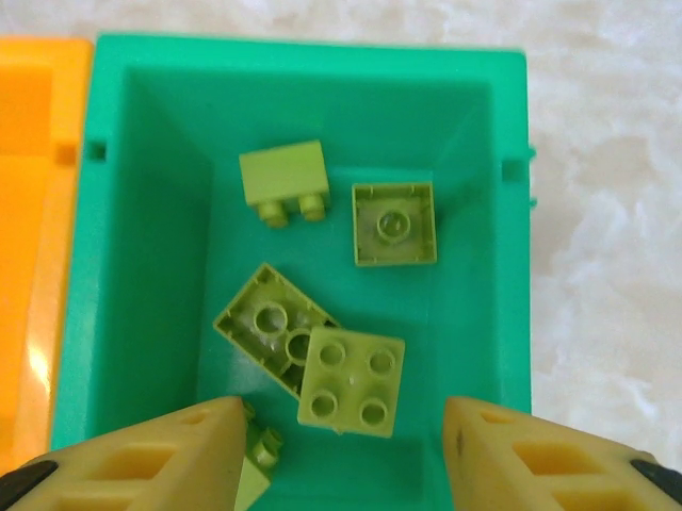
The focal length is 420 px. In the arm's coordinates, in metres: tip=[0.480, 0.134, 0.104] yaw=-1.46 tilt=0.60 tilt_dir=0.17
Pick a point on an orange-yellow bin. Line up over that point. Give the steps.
Orange-yellow bin: at (44, 71)
Going straight down, the gripper lands at: (348, 388)
Gap right in the image ≈ -0.083 m
Gap up in the image ≈ 0.092 m
Image right, in the arm's axes = (cos(yaw), sin(yaw)) = (cos(-1.46), sin(-1.46)) = (0.111, -0.994)
Image up, in the arm's axes = (-sin(yaw), cos(yaw)) = (0.994, 0.111)
Move = gap right · image right + gap up · image up = -0.083 · (0.111, -0.994) + 0.092 · (0.994, 0.111) = (0.082, 0.093) m
Target = tip + move = (0.480, 0.134) + (0.082, 0.093) = (0.562, 0.227) m
Distance to move = √(0.082² + 0.093²) = 0.124 m
Lined up already (within 0.02 m)? 0.124 ≥ 0.02, so no
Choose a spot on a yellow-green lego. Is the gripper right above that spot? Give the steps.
Yellow-green lego: at (285, 181)
Going straight down, the gripper lands at: (348, 388)
Gap right in the image ≈ -0.023 m
Gap up in the image ≈ 0.073 m
Image right, in the arm's axes = (cos(yaw), sin(yaw)) = (cos(-1.46), sin(-1.46)) = (0.111, -0.994)
Image up, in the arm's axes = (-sin(yaw), cos(yaw)) = (0.994, 0.111)
Move = gap right · image right + gap up · image up = -0.023 · (0.111, -0.994) + 0.073 · (0.994, 0.111) = (0.070, 0.031) m
Target = tip + move = (0.480, 0.134) + (0.070, 0.031) = (0.550, 0.165) m
Distance to move = √(0.070² + 0.031²) = 0.077 m
Lined up (within 0.02 m)? 0.077 ≥ 0.02, so no
